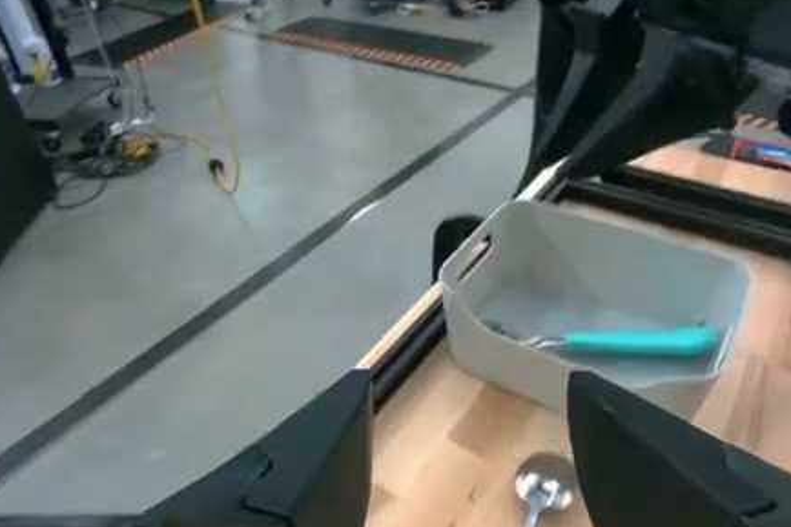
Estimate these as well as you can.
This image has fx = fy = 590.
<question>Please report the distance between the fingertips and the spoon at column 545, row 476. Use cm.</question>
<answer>29.8 cm</answer>
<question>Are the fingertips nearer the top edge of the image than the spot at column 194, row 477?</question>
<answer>yes</answer>
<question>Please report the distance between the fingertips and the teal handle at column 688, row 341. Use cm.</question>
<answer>36.8 cm</answer>
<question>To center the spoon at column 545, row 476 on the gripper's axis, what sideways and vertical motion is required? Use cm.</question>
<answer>7.1 cm to the right, 18.7 cm down</answer>
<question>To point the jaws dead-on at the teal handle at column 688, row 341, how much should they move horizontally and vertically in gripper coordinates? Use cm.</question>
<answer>18.4 cm to the right, 12.4 cm down</answer>
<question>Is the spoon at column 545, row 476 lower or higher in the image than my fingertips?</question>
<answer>lower</answer>
